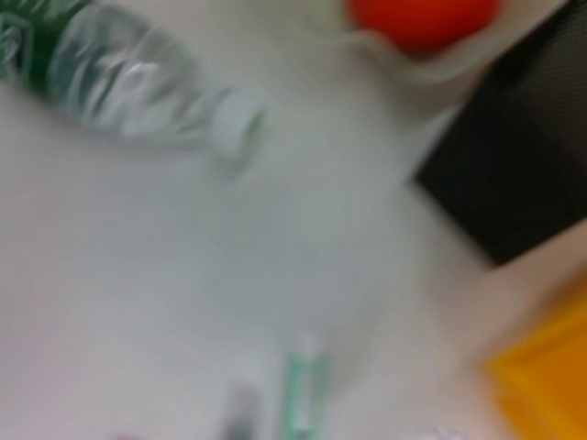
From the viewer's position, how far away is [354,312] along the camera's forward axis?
294 millimetres

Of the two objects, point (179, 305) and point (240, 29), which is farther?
point (240, 29)

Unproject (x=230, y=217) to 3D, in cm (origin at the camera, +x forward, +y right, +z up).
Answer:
(30.5, -3.8, 0.2)

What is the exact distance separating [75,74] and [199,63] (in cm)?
8.1

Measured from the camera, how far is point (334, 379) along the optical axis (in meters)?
0.28

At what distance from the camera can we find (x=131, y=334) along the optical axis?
285mm

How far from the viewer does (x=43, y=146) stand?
0.31m

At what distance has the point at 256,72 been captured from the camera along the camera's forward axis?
0.33 metres

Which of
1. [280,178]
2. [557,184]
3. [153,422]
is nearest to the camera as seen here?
[557,184]

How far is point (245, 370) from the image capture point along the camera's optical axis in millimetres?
283

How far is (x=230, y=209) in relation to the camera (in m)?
0.31

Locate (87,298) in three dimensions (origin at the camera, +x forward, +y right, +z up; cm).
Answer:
(28.9, -10.9, -4.0)

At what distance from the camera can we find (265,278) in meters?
0.30

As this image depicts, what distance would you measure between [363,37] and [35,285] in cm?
21.4

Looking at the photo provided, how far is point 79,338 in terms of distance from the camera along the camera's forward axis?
0.928ft

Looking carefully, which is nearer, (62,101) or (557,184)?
(557,184)

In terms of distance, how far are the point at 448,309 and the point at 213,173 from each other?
5.82 inches

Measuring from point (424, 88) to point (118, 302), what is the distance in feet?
0.69

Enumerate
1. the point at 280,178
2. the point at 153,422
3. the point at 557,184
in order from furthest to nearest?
the point at 280,178 > the point at 153,422 > the point at 557,184

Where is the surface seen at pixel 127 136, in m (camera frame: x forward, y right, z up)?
(0.306, -0.094, 0.047)

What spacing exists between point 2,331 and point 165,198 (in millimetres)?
104

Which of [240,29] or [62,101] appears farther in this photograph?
[240,29]
